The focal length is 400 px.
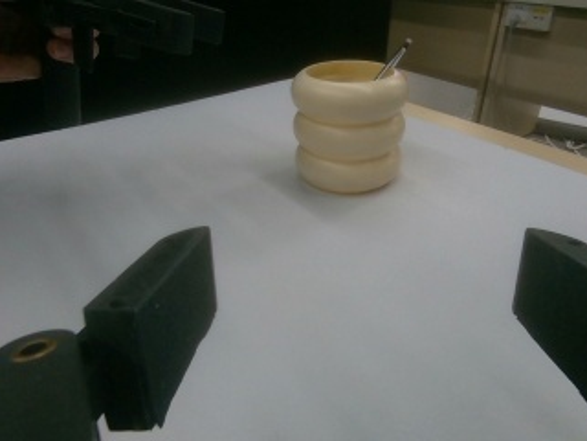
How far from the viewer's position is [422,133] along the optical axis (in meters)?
0.471

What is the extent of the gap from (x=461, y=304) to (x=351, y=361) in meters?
0.084

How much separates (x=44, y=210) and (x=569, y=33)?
4.371ft

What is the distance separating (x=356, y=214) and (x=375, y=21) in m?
0.736

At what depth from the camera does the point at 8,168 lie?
1.406 feet

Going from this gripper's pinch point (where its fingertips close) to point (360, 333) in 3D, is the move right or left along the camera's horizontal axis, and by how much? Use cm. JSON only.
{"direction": "right", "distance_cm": 2.1}

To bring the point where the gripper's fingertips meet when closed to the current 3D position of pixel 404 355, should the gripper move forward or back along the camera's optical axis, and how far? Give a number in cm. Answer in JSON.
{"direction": "forward", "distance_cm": 10.7}

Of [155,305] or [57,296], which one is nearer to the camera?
[155,305]

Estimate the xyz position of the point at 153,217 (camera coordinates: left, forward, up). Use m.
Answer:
(0.116, 0.344, 0.002)

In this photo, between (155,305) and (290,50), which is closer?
(155,305)

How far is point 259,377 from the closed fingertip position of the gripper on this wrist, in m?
0.134

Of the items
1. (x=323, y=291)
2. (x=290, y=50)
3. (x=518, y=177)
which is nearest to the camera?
(x=323, y=291)

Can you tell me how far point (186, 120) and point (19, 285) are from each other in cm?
29.8

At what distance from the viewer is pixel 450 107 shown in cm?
116.4

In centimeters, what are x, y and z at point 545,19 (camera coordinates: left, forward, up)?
(-67.8, 100.8, 54.1)

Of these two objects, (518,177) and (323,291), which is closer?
(323,291)

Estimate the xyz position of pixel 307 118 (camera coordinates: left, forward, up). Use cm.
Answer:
(-1.3, 34.3, 8.8)

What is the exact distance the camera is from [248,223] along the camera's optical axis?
33.1cm

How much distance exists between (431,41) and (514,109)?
34.6 cm

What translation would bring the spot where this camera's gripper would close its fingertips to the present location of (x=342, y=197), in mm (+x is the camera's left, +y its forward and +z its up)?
(-26, 247, 27)

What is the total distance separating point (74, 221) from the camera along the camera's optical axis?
34.6cm

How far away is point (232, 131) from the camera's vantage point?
48.9cm

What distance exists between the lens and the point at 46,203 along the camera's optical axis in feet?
1.217

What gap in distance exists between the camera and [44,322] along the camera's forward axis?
0.837ft

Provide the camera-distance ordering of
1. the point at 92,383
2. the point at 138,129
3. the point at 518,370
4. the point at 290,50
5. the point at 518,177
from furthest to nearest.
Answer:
the point at 290,50
the point at 138,129
the point at 518,177
the point at 518,370
the point at 92,383

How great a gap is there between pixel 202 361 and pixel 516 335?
7.12 inches

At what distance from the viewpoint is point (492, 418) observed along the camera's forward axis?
0.185 meters
